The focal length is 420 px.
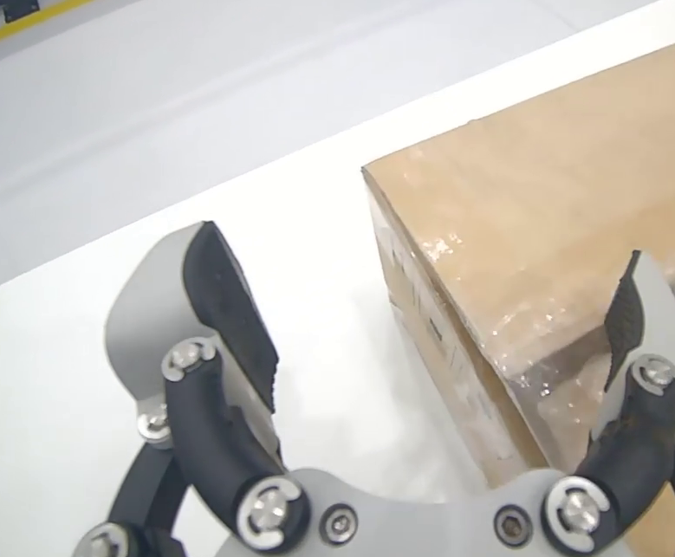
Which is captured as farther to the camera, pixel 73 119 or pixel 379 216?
pixel 73 119

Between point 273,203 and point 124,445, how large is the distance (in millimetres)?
215

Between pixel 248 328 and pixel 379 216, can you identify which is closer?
pixel 248 328

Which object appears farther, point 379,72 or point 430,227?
point 379,72

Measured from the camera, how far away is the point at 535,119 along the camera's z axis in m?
0.182

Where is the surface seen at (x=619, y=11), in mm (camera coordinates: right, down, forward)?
(1054, -1018, 1286)

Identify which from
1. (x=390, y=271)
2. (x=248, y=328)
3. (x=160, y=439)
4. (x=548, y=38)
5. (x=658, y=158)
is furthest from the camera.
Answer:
(x=548, y=38)

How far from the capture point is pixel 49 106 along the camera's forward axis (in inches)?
58.92

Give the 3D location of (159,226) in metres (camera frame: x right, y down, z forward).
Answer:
(-0.158, -0.047, 0.402)

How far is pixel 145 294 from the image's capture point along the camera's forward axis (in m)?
0.089

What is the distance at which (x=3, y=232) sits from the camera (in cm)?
129.1

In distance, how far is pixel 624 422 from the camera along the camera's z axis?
0.069 m

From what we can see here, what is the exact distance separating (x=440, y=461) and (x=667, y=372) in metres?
0.234

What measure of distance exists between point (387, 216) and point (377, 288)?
0.164m

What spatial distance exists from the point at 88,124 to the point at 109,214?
15.52 inches

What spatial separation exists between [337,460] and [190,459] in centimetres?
24.4

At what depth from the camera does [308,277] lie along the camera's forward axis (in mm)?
355

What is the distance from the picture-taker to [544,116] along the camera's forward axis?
18.2 centimetres

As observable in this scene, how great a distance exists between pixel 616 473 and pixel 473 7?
5.847 ft

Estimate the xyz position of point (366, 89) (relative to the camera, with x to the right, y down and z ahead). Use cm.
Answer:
(8.6, -61.9, 131.2)

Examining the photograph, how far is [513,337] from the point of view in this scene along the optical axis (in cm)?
13.4

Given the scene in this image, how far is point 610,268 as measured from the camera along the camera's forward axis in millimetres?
140

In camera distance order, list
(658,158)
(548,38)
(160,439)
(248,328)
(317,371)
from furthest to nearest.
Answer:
(548,38) → (317,371) → (658,158) → (248,328) → (160,439)
